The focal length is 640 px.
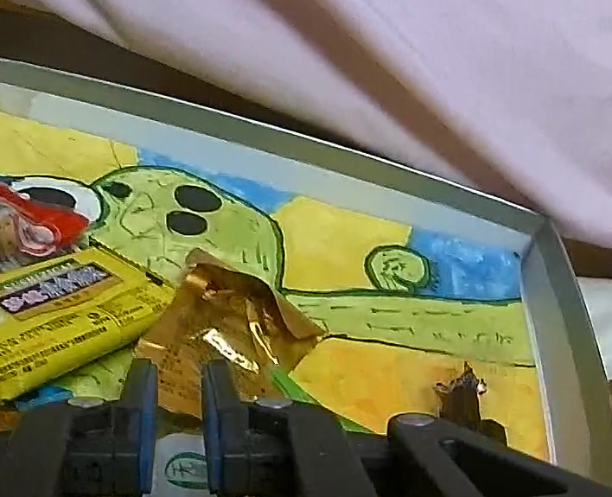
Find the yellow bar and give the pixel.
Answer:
(43, 325)

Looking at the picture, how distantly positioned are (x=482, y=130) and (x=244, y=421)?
25.9 centimetres

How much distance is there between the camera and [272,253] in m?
0.304

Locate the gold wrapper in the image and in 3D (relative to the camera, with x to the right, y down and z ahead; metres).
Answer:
(225, 316), at (-0.029, 0.025, 0.232)

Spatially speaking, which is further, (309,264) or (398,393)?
(309,264)

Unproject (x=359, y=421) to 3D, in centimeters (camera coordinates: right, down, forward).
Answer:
(2.1, 6.3, 23.2)

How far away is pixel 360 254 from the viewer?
1.053 ft

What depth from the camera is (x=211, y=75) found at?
0.333 metres

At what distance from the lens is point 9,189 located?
27.9 cm

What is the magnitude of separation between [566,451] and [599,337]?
0.302 ft

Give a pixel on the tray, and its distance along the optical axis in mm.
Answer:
(566,308), 284 mm

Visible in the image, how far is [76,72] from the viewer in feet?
1.183

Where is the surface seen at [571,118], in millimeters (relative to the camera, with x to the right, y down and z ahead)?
(152, -70, 338)

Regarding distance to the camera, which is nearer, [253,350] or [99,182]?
[253,350]

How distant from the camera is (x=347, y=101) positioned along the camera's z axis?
0.331 metres

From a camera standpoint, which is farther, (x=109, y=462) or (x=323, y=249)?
(x=323, y=249)

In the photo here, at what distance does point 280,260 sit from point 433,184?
0.318 ft

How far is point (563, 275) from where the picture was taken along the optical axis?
0.981 ft

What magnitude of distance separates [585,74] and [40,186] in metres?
0.305

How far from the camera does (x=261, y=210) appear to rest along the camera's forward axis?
0.330m
